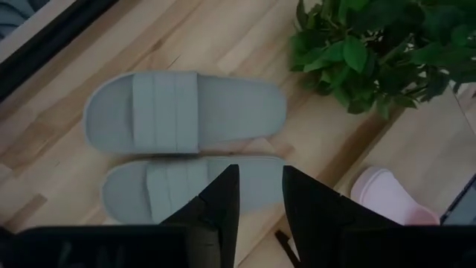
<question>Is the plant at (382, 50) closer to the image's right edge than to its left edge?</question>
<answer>yes</answer>
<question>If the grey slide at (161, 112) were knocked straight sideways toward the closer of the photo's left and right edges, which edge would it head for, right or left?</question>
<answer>left</answer>
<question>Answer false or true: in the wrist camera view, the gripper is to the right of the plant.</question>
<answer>false</answer>
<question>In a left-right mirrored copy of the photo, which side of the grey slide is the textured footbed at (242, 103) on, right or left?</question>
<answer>left</answer>
